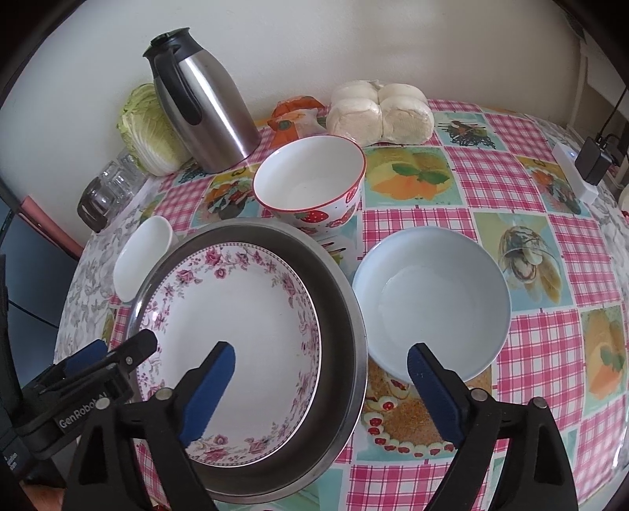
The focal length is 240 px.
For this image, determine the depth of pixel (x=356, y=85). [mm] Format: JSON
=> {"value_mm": 275}
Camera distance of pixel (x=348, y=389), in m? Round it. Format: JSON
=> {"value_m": 0.13}
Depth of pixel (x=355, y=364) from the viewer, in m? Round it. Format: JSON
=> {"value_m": 0.13}
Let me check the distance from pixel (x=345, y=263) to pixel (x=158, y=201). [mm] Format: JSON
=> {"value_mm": 400}
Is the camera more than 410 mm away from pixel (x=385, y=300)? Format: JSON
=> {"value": false}
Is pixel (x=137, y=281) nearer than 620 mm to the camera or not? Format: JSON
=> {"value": true}
